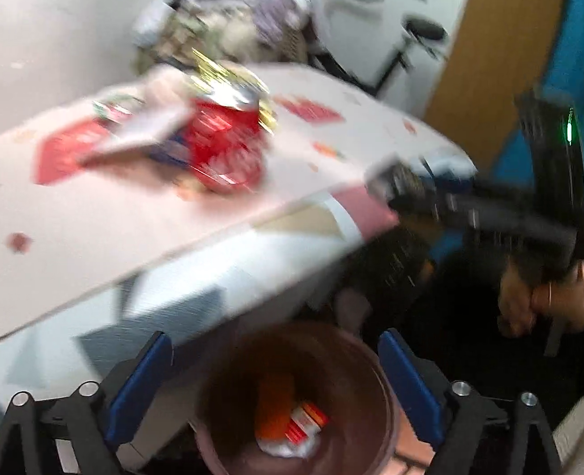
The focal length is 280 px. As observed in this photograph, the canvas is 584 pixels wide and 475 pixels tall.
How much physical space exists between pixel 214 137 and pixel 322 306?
66.1 cm

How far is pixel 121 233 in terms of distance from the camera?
20.2cm

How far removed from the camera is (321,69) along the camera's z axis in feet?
3.981

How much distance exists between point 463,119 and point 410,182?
2.588 feet

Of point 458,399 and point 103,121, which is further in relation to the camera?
point 103,121

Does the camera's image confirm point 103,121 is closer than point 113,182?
No

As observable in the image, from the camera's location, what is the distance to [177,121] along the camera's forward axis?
0.781ft

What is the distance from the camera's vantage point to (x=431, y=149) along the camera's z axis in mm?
461

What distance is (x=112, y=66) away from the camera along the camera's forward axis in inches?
32.67

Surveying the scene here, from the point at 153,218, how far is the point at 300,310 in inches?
23.83

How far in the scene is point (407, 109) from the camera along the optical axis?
4.267ft

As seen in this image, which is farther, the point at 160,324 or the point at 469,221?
the point at 160,324

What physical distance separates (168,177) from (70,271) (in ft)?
0.456

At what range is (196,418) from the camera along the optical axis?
24.1 centimetres

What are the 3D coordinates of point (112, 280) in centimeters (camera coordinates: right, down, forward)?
(-13.3, 3.0, 17.2)

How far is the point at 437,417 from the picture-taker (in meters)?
0.063

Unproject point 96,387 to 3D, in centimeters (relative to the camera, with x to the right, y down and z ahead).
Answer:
(-6.2, 4.7, 6.2)

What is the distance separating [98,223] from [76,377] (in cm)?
13.6

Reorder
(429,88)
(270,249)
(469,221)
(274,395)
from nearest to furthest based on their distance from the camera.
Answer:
(469,221) < (270,249) < (274,395) < (429,88)

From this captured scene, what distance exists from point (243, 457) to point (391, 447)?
9.93 inches

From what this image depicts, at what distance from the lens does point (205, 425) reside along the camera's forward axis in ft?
0.781

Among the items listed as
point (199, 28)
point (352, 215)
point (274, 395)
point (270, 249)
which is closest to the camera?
point (270, 249)

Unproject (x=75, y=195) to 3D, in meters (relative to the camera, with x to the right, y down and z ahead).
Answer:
(-0.223, -0.048, 0.219)
